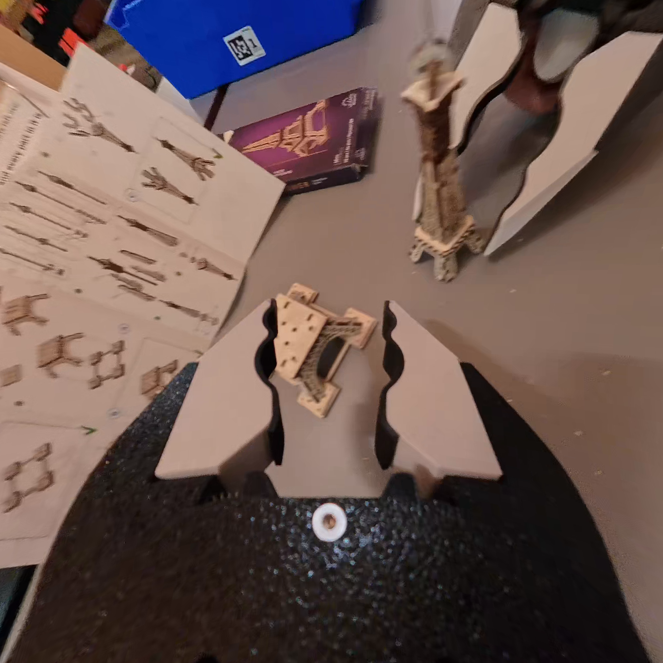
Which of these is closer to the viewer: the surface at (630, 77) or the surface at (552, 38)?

surface at (630, 77)

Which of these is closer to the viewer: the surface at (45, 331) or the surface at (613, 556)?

surface at (613, 556)

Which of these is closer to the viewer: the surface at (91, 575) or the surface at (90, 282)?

surface at (91, 575)

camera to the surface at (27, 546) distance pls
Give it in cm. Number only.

17.3

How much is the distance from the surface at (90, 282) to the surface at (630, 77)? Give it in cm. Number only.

33.6

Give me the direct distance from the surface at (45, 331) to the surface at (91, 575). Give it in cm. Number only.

22.8

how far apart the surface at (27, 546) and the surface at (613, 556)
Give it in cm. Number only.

32.8

